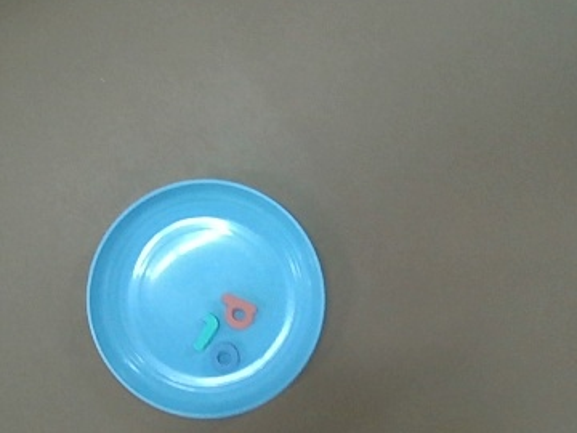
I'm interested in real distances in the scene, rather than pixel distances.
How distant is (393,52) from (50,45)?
30.3cm

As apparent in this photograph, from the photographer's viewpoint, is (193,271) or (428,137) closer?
(193,271)

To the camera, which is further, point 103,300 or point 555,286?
point 555,286

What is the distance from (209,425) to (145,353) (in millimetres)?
84

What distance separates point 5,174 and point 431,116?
1.239 ft

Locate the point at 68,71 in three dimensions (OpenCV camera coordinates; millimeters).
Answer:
(-194, -127, 535)

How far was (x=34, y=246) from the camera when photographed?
521 mm

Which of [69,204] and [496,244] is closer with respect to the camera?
[69,204]

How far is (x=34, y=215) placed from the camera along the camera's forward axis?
52.3 cm

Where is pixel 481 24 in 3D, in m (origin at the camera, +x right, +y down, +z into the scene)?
(0.171, -0.171, 0.576)

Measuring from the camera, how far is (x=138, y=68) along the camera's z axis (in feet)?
1.777

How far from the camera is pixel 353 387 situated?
21.24 inches

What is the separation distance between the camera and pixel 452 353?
0.551m

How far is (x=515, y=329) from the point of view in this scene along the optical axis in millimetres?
558

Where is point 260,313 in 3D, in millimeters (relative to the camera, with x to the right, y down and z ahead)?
(-25, 83, 531)

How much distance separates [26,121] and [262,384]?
0.305 metres

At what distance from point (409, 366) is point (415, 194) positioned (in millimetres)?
150

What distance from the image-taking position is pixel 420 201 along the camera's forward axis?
0.558 m

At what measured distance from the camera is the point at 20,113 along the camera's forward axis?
0.528 metres

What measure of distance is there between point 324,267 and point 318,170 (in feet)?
0.277

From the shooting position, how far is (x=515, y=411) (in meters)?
0.552
